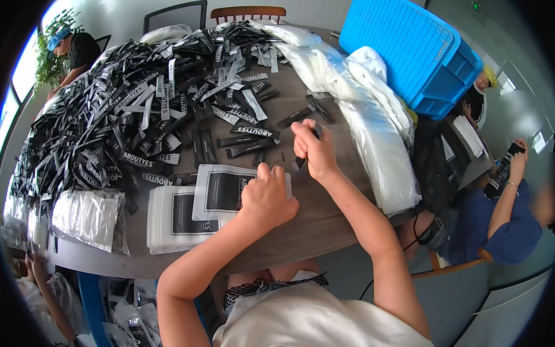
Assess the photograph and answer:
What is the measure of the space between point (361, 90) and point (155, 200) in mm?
560

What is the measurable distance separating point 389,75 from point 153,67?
843mm

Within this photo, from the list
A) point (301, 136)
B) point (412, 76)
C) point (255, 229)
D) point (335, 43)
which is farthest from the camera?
point (335, 43)

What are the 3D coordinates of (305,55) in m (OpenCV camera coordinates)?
(0.097, -0.425, 0.572)

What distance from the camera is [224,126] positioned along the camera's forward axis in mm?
445

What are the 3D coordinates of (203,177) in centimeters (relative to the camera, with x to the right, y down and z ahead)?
(-15.1, 0.7, 36.2)

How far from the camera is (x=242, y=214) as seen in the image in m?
0.272

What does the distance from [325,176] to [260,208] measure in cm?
11.9

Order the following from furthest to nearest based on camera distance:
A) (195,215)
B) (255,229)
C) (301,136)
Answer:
(195,215) > (301,136) > (255,229)

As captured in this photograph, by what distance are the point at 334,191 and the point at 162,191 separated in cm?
33.8

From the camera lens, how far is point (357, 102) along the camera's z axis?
40.1cm

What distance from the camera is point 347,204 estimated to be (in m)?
0.312

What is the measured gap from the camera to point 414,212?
0.382m

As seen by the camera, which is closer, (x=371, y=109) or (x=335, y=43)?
(x=371, y=109)

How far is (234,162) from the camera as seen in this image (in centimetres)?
39.7

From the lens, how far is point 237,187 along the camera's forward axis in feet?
1.191

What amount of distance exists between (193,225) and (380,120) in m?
0.480

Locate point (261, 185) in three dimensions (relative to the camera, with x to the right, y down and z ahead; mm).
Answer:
(-27, 20, 314)

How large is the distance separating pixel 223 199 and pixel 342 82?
415mm

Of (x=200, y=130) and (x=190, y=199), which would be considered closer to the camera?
(x=190, y=199)

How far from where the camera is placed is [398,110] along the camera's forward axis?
0.403 metres

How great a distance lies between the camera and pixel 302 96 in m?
0.526

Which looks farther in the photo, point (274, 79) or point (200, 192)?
point (274, 79)
